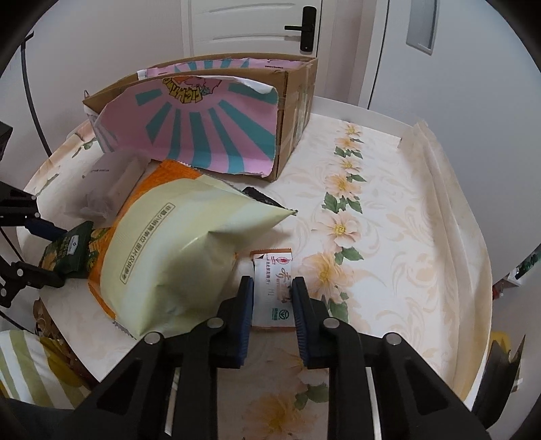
Prompt: The surface at column 393, row 196 to the surface at column 128, row 154, how far?
Response: roughly 28.6 cm

Prompt: The surface at column 220, row 279 to the surface at column 426, row 119, how far?
Response: roughly 38.4 cm

Prompt: The surface at column 207, row 161 to the surface at column 93, row 252, how far?
Response: roughly 13.4 cm

Prompt: Is the surface at column 128, row 154 less than 7.2 cm away from where the picture was taken?
Response: no

Prompt: Looking at this photo, what's the depth of the surface at column 273, row 362?
Response: roughly 9.8 cm

Prompt: Find the distance between the surface at column 426, row 119 and the camera.
Response: roughly 23.9 cm

